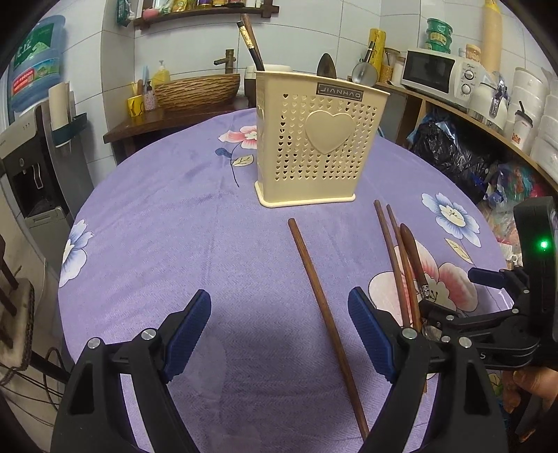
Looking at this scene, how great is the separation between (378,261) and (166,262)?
0.694 feet

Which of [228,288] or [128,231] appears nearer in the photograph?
[228,288]

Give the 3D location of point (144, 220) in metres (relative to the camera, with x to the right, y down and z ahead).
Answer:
(-0.161, -0.016, 0.220)

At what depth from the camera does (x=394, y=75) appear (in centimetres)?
80.1

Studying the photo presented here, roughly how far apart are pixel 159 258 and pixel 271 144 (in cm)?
15.8

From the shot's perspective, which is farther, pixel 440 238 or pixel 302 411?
pixel 440 238

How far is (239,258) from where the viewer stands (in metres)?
0.195

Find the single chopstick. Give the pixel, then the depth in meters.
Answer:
(323, 307), 0.163 meters

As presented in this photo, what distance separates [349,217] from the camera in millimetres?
256

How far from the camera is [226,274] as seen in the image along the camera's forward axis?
0.595ft

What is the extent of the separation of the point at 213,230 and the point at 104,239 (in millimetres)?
140

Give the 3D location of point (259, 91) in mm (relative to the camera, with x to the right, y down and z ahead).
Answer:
(-20, -144, 182)

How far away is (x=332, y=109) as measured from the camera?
18.3cm

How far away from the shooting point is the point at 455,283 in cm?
18.8

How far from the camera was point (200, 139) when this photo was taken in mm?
409

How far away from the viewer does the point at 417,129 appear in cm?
68.8

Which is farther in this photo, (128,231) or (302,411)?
(128,231)

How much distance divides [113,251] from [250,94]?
743mm
